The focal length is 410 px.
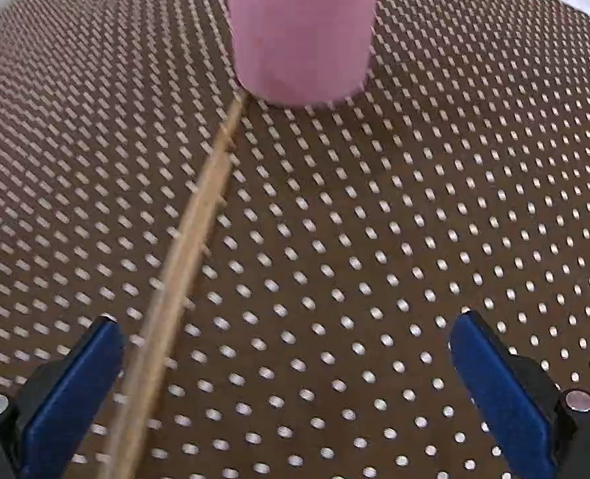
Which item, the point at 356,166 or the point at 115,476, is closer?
the point at 115,476

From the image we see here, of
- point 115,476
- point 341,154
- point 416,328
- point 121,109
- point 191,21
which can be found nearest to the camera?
point 115,476

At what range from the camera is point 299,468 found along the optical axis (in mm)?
129

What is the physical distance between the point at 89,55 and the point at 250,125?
0.15 m

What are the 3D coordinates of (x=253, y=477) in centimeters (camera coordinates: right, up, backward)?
(-1.4, -8.5, -12.8)

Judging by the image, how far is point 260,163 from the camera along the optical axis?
0.20m

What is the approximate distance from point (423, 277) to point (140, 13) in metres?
0.29

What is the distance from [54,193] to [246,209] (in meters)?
0.11

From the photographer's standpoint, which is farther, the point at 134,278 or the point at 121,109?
the point at 121,109

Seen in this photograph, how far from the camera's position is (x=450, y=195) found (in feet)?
0.60

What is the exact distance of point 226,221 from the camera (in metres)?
0.18

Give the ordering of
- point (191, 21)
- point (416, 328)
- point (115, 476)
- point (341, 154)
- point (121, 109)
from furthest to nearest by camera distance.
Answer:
point (191, 21)
point (121, 109)
point (341, 154)
point (416, 328)
point (115, 476)

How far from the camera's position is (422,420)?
0.14 metres

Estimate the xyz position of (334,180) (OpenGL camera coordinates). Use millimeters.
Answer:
(19, 28, -190)

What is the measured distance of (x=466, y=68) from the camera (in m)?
0.23

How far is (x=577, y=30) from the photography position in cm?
26.8

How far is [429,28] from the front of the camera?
257 mm

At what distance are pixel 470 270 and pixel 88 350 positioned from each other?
14.7cm

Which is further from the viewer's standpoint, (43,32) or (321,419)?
(43,32)

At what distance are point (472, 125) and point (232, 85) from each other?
14.1 cm

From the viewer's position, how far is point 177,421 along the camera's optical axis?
138 millimetres

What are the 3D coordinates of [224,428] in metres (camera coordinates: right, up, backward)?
(-0.025, -0.070, -0.137)

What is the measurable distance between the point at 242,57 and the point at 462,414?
0.20 metres
